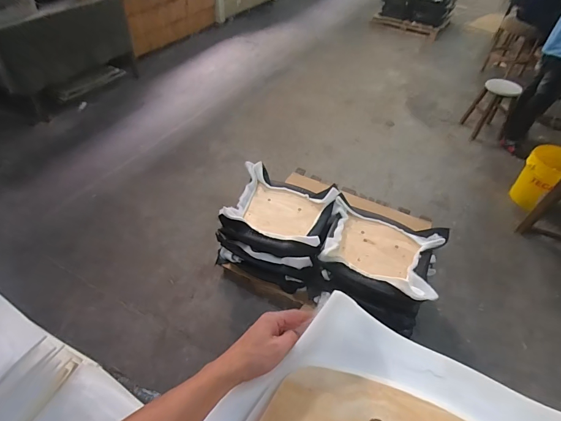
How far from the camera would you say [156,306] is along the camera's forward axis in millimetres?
1771

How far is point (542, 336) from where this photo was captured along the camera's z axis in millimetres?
1867

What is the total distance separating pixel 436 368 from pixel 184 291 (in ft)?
5.119

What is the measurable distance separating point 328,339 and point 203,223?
5.395ft

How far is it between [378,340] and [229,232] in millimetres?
1208

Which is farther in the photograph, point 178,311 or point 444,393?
point 178,311

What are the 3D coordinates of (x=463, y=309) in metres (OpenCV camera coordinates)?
(0.998, 0.538, 1.890)

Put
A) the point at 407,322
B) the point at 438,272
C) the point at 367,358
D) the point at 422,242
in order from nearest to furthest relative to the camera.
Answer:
1. the point at 367,358
2. the point at 407,322
3. the point at 422,242
4. the point at 438,272

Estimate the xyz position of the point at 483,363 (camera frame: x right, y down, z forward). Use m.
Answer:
(1.027, 0.773, 1.757)

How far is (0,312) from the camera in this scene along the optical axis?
3.577 ft

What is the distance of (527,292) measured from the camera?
7.042 feet

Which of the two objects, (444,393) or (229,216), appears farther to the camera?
(229,216)

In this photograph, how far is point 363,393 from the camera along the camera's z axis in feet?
1.542

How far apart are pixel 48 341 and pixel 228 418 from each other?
34.55 inches

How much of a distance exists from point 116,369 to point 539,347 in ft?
6.904

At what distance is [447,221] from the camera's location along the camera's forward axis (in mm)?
2500

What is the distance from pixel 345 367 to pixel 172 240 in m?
1.739

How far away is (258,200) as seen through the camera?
70.02 inches

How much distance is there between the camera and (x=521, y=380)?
1.710 m

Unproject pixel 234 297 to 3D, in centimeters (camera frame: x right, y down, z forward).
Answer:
(-25.2, 48.3, 192.1)

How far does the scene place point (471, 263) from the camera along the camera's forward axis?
7.105 feet

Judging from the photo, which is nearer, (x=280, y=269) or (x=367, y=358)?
(x=367, y=358)

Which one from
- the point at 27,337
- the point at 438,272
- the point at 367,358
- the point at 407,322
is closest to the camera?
the point at 367,358
